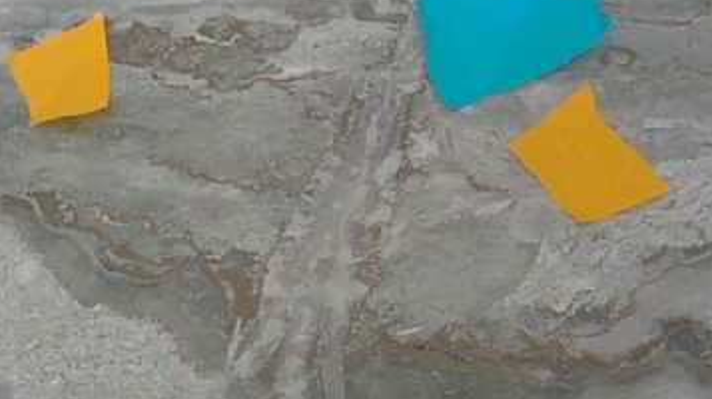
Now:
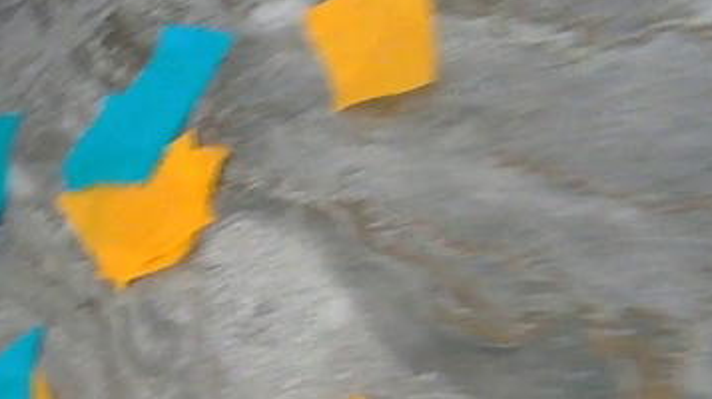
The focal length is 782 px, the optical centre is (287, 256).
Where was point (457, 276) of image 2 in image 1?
[120, 238]
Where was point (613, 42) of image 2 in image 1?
[228, 87]
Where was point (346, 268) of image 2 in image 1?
[36, 238]
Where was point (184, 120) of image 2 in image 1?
out of view
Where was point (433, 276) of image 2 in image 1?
[103, 239]
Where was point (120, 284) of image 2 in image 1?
out of view
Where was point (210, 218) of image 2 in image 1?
out of view
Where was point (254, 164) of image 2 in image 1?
out of view
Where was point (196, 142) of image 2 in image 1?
out of view
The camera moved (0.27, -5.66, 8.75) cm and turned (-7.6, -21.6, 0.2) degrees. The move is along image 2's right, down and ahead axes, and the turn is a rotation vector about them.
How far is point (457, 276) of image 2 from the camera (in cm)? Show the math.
Same point in image 1: (120, 238)
Lens distortion: small
Without the rotation = (120, 238) rotated by (7.6, 21.6, -0.2) degrees = (418, 133)
Disparity in y = 133 - 276 = -143 px
Pixels from centre = 133 - 256 = -123 px
Depth = (focal length · move down - pixels from centre · move ahead) / disparity = (782 · (-5.66) - (-123) · 8.75) / (-143) = (-4426.12 - (-1076.25)) / (-143) = -3349.87 / (-143) = 23.4 cm
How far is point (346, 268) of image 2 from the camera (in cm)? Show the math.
Same point in image 1: (36, 238)
Lens distortion: small
Without the rotation = (36, 238) rotated by (7.6, 21.6, -0.2) degrees = (338, 136)
Disparity in y = 136 - 268 = -132 px
Pixels from centre = 136 - 256 = -120 px
Depth = (focal length · move down - pixels from centre · move ahead) / disparity = (782 · (-5.66) - (-120) · 8.75) / (-132) = (-4426.12 - (-1050)) / (-132) = -3376.12 / (-132) = 25.6 cm
